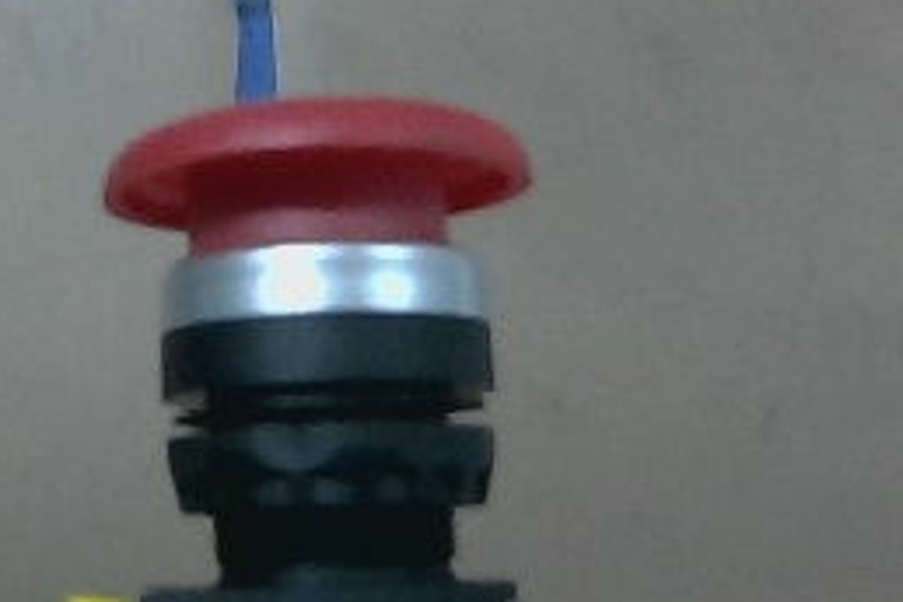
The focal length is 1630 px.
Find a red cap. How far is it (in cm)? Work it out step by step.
Location: (285, 173)
Edges: (105, 183), (525, 163)
Apparent span = sqrt((525 - 105)**2 + (183 - 163)**2) = 420 px
Actual span ~ 3.9 cm
Distance = focal length * actual span / apparent span = 1630 * 3.9 / 420 = 15.1 cm
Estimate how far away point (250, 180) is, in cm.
14.5
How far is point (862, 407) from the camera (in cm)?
37.3
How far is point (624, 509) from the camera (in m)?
0.373
